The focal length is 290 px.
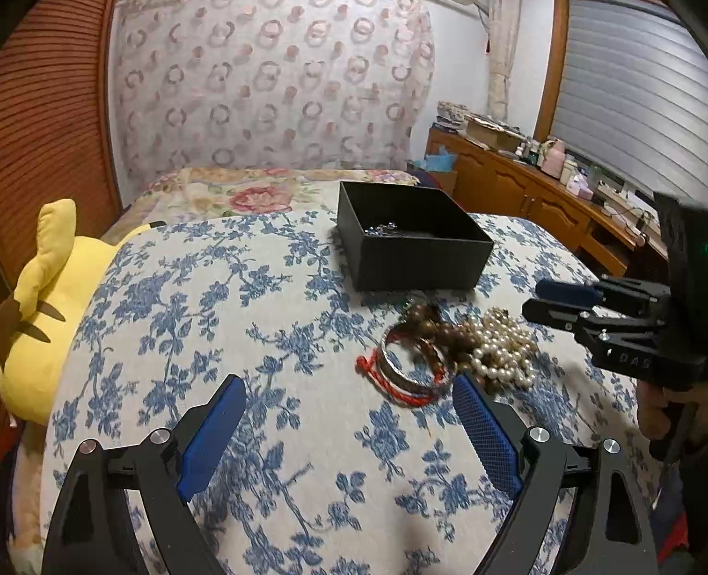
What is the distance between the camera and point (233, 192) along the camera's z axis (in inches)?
43.40

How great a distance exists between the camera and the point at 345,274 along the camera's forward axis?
270 mm

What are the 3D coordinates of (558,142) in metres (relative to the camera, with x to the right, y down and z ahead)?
(1.211, -0.873, 1.220)

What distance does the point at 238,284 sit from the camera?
0.792 ft

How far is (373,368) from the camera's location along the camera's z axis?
190 mm

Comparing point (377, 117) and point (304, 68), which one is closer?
point (304, 68)

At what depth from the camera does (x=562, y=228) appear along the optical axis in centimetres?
113.5

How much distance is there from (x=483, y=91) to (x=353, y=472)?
2.577 meters

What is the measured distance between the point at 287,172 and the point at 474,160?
122.1cm

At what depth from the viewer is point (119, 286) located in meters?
0.218

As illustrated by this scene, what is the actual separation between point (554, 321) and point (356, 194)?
24.3 centimetres

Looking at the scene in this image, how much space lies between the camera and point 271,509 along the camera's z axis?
11.1 cm

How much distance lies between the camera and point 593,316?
0.132 metres

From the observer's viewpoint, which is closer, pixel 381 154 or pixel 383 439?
pixel 383 439

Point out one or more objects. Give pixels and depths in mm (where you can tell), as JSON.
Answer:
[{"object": "black open box", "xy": [416, 242], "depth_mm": 227}, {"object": "yellow plush toy", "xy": [47, 308]}, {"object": "pearl necklace", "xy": [505, 350]}, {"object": "wooden dresser", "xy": [538, 196], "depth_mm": 1256}]

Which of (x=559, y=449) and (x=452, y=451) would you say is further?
(x=452, y=451)

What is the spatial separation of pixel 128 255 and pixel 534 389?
0.427 meters

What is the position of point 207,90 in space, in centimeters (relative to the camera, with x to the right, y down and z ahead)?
(-96.6, -132.2, 139.8)
